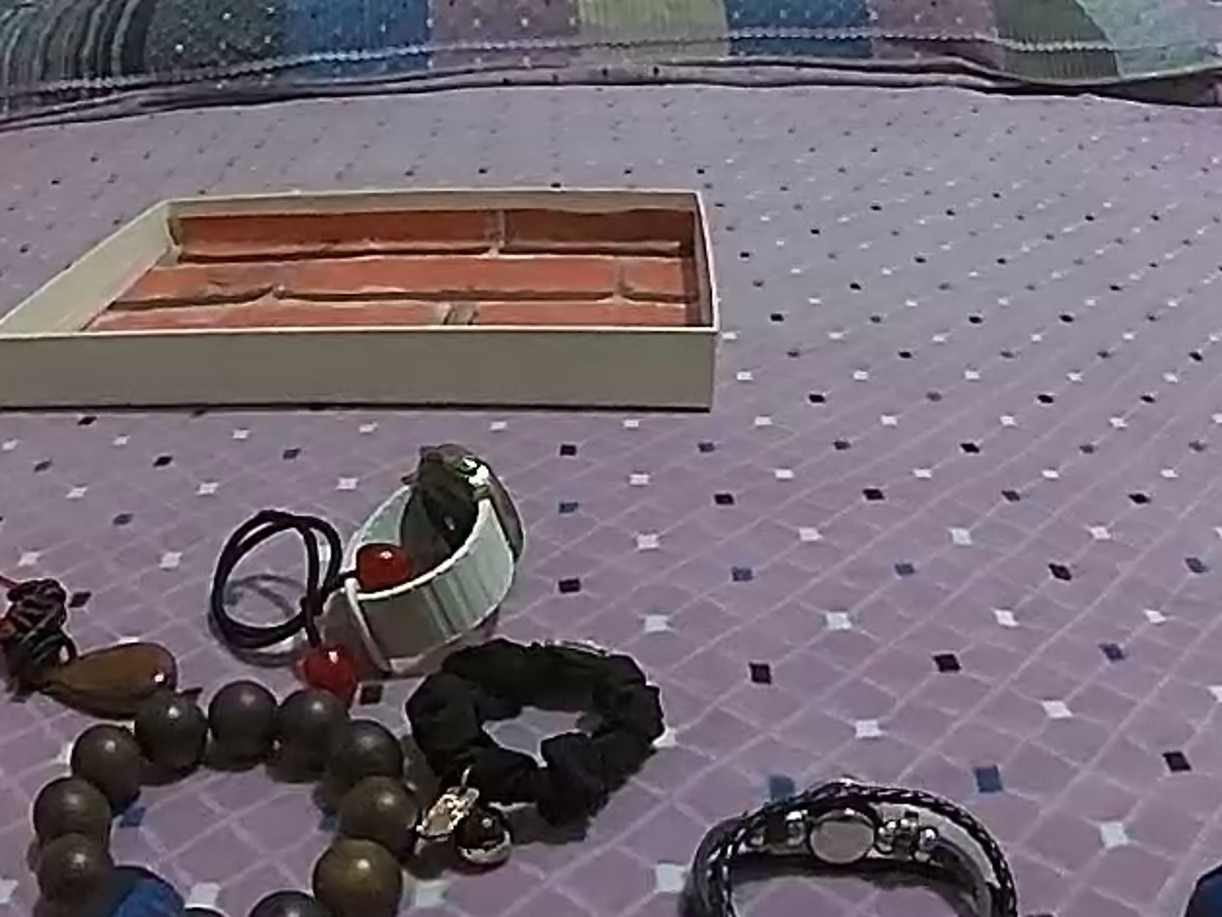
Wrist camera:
**Question:** Edge to edge, how wide is the black scrunchie seen at (x=497, y=676)? [cm]
**Answer:** roughly 5.6 centimetres

**Question:** Does the black scrunchie seen at (x=497, y=676) or the purple diamond-patterned bedspread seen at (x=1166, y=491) sit farther from the camera?
**Answer:** the purple diamond-patterned bedspread

